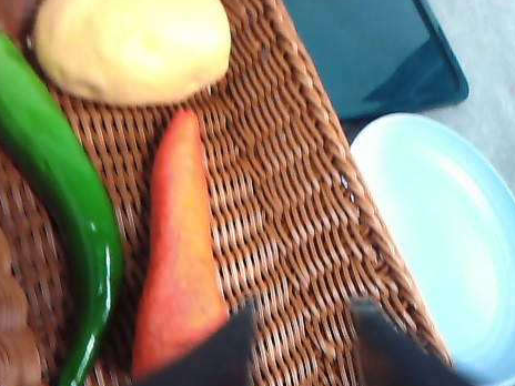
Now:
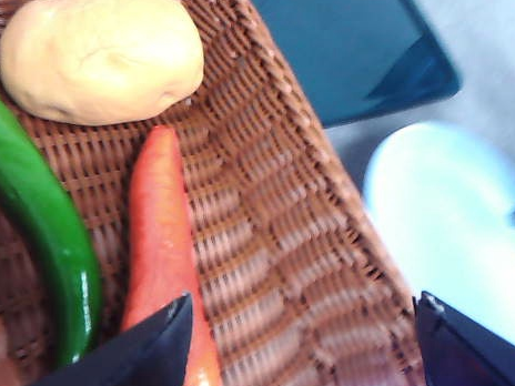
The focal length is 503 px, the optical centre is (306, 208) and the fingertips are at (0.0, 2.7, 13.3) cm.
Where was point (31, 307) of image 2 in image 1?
[51, 279]
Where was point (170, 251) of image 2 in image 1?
[192, 233]
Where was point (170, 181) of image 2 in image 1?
[193, 165]
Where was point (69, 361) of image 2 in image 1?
[87, 336]
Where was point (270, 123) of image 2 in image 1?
[289, 115]
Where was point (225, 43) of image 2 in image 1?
[250, 34]
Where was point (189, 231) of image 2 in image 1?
[208, 215]
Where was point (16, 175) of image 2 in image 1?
[48, 148]
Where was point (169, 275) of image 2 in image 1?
[190, 257]
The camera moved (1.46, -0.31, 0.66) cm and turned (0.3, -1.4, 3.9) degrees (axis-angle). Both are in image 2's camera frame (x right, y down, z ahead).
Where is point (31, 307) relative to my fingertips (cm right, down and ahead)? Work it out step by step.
Match in image 1: (51, 279)
Lens distortion: small
With the camera's turn undone = (51, 279) rotated by (-0.3, 1.4, -3.9) degrees = (71, 297)
Disparity in x = 71 − 31 = 40 px
Pixels from centre = 71 − 306 = -235 px
Depth = (focal length × move right − pixels from centre × move ahead) / disparity = (503 × 1.46 − (-235) × 0.66) / 40 = (734.38 − (-155.1)) / 40 = 889.48 / 40 = 22.2 cm
Right of the camera = (x − centre x) × depth / focal length = (31 − 306) × 22.2 / 503 = -12.1 cm
Down from the camera = (y − centre y) × depth / focal length = (307 − 208) × 22.2 / 503 = 4.4 cm
Offset = (right, down, depth) − fingertips = (-12.1, 4.4, 22.2) − (0.0, 2.7, 13.3) = (-12.1, 1.7, 8.9) cm
Between the fingers? no
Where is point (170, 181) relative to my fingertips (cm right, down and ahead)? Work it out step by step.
Match in image 1: (193, 165)
Lens distortion: small
With the camera's turn undone = (193, 165) rotated by (-0.3, 1.4, -3.9) degrees = (203, 175)
Disparity in x = 203 − 170 = 33 px
Pixels from centre = 203 − 306 = -103 px
Depth = (focal length × move right − pixels from centre × move ahead) / disparity = (503 × 1.46 − (-103) × 0.66) / 33 = (734.38 − (-67.98)) / 33 = 802.36 / 33 = 24.3 cm
Right of the camera = (x − centre x) × depth / focal length = (170 − 306) × 24.3 / 503 = -6.6 cm
Down from the camera = (y − centre y) × depth / focal length = (181 − 208) × 24.3 / 503 = -1.3 cm
Offset = (right, down, depth) − fingertips = (-6.6, -1.3, 24.3) − (0.0, 2.7, 13.3) = (-6.6, -4.0, 11.0) cm
Between the fingers? no
